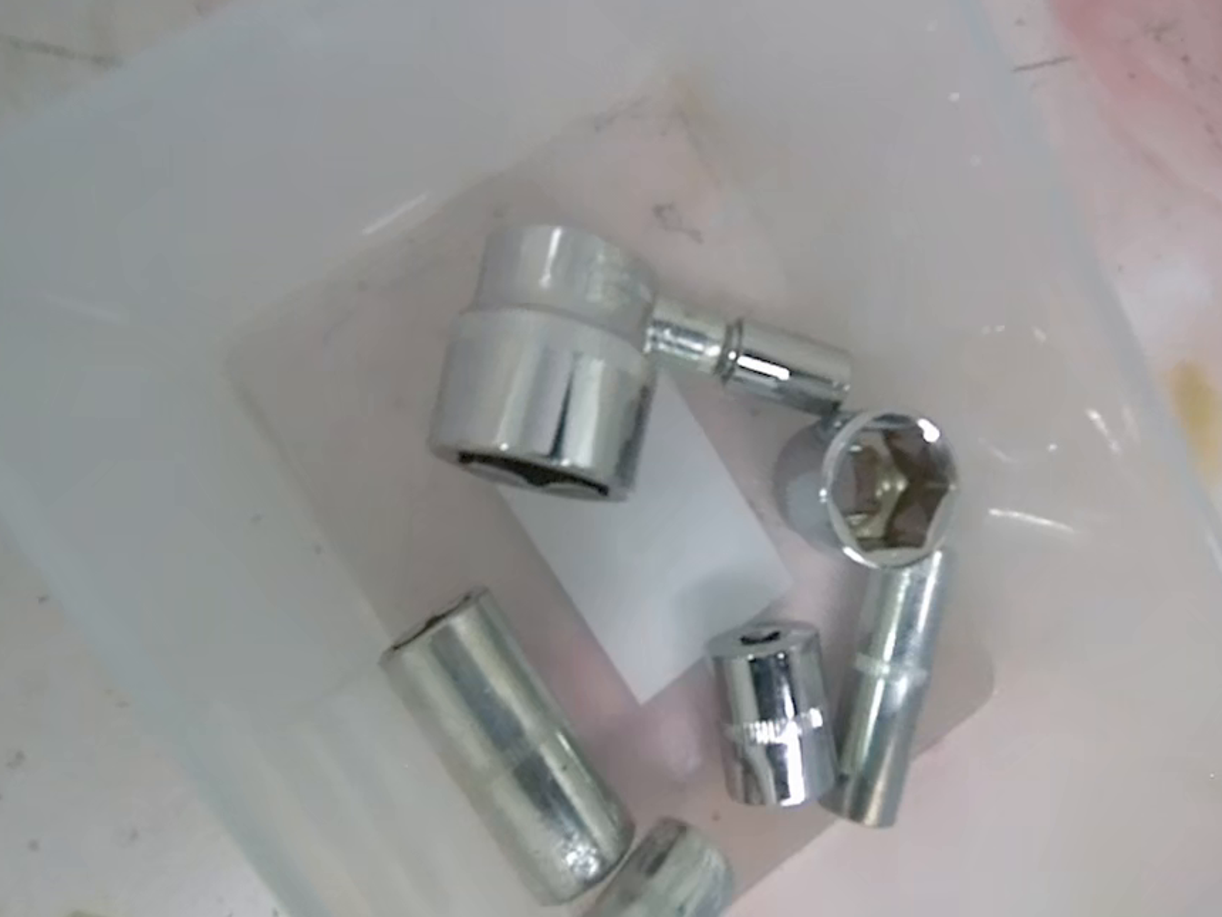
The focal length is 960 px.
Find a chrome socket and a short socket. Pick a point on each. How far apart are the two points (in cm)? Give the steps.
Chrome socket: at (661, 906), depth ≈ 15.5 cm
Short socket: at (765, 663), depth ≈ 16.0 cm
Offset in the image plane ≈ 4.0 cm
Depth offset = 16.0 − 15.5 = 0.5 cm
Total distance = √(offset in the image plane² + depth offset²) = √(4.0² + 0.5²) = 4.0 cm
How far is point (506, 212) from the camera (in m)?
0.162
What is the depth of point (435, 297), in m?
0.161
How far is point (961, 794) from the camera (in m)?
0.190
